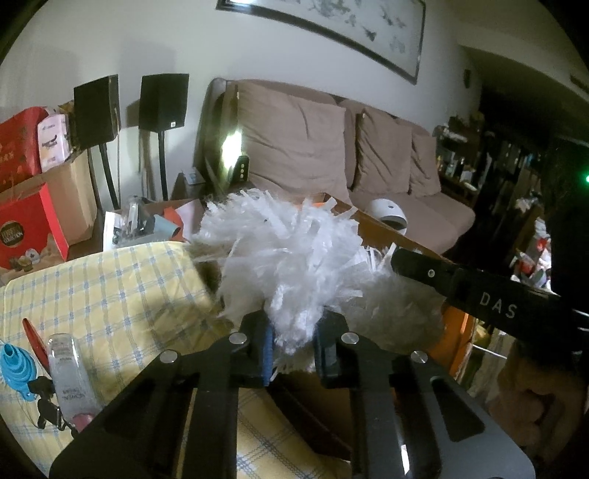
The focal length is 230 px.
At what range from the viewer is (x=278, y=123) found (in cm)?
79.8

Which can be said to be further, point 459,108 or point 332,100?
point 459,108

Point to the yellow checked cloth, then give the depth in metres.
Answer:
(110,287), 0.225 metres

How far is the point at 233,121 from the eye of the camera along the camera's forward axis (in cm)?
78.7

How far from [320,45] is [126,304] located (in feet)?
4.60

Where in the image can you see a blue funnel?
(13, 359)

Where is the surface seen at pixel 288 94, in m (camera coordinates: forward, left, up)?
(0.834, 0.019, 0.606)

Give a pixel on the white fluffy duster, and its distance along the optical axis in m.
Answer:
(291, 254), 0.100 m

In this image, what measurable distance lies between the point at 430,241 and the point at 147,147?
1365mm

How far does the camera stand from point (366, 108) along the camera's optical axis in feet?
3.44

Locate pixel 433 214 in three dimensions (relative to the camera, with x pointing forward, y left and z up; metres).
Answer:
(1.159, -0.833, 0.134)

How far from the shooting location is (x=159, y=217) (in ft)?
1.98

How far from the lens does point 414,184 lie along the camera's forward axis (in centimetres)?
140.5

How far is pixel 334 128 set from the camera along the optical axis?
96.8cm

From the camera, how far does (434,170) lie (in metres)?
1.54

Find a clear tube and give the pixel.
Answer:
[72,372]

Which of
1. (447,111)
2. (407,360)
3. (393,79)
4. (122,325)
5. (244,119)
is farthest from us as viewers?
(447,111)

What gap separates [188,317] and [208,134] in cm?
90.1

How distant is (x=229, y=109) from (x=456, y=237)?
1.39 metres

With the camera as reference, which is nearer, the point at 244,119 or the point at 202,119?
the point at 244,119

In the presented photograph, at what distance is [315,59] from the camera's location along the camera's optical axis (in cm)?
97.6
